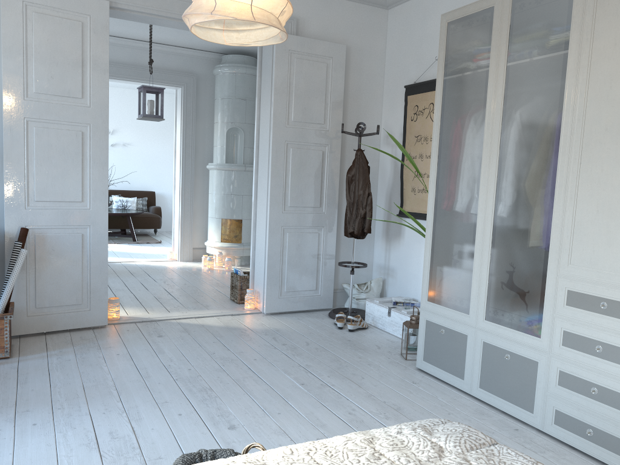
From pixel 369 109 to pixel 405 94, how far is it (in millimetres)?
427

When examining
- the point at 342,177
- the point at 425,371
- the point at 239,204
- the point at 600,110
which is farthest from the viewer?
the point at 239,204

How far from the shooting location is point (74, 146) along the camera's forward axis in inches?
147

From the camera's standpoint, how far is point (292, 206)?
459 cm

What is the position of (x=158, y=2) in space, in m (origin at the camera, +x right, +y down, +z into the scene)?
(-1.12, -1.76, 3.95)

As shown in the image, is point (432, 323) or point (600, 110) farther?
point (432, 323)

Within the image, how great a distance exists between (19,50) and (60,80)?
0.29 m

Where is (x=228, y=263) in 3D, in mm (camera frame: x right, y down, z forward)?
(-1020, 260, 6727)

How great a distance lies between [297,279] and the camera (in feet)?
15.4

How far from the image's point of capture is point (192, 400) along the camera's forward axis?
110 inches

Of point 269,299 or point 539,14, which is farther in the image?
point 539,14

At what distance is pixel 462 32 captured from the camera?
5.93m

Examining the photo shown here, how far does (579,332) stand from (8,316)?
3.12 m

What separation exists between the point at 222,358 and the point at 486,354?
1619 millimetres

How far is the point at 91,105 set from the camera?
12.4ft

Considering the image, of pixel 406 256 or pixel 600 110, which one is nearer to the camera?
pixel 600 110

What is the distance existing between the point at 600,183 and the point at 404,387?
4.98ft

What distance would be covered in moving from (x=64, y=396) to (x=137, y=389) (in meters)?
0.36

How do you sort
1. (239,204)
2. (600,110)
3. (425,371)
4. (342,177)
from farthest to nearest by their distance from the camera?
(239,204), (342,177), (425,371), (600,110)

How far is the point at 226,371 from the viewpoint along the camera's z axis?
3229 mm

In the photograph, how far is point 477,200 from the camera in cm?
547

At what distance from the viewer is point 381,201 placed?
502cm

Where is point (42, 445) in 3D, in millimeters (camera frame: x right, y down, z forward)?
(-1126, 853, 2256)
